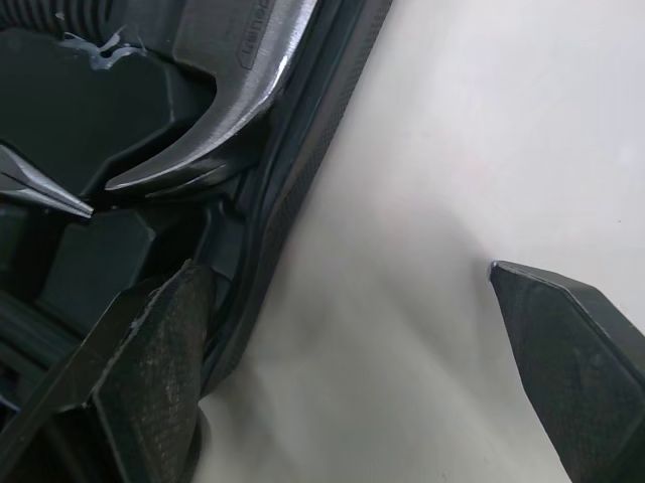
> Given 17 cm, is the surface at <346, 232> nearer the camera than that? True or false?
true
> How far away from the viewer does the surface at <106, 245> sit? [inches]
4.2 in
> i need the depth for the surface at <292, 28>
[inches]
3.9 in
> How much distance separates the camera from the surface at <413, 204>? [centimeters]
11.5 cm
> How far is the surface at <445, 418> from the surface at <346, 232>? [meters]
0.061 m
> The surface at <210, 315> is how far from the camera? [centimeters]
11.0 cm
